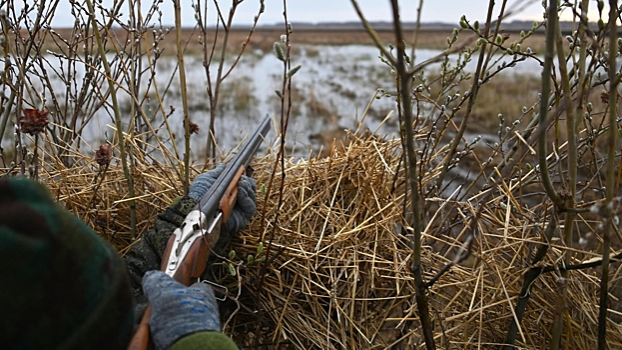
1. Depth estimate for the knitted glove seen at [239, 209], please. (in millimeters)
roughly 1223 millimeters
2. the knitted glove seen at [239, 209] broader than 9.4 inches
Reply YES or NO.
NO
